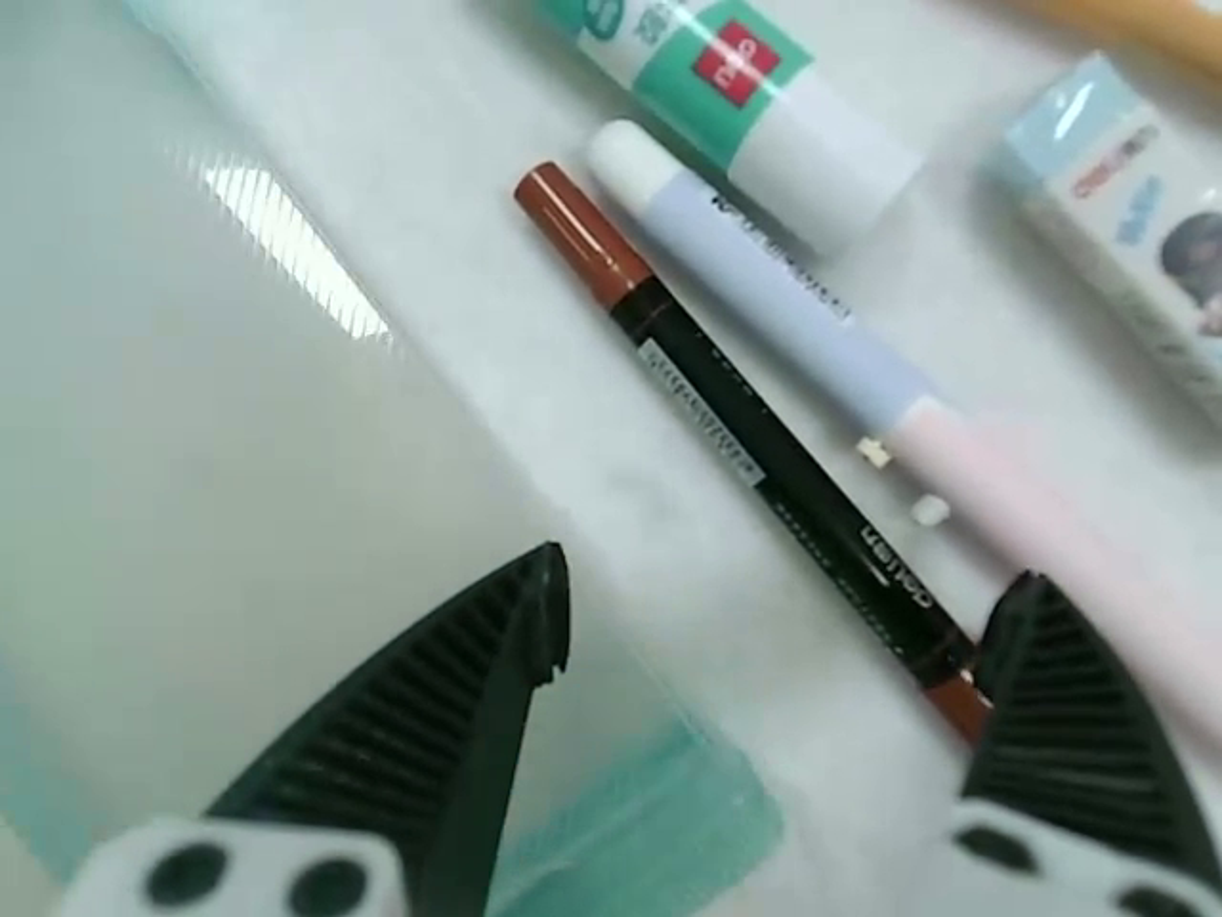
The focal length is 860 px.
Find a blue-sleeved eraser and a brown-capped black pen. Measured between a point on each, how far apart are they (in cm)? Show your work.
Blue-sleeved eraser: pixel (1127, 191), depth ≈ 12.7 cm
Brown-capped black pen: pixel (745, 440), depth ≈ 14.1 cm
Gap across the image ≈ 6.5 cm
Depth gap = 14.1 - 12.7 = 1.4 cm
Distance = √(gap across the image² + depth gap²) = √(6.5² + 1.4²) = 6.6 cm
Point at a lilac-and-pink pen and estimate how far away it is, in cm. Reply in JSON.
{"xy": [802, 308], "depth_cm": 13.8}
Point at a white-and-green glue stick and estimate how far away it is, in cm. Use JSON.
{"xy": [736, 86], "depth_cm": 13.5}
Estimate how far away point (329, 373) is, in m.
0.162
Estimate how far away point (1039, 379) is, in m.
0.139
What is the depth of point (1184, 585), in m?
0.137
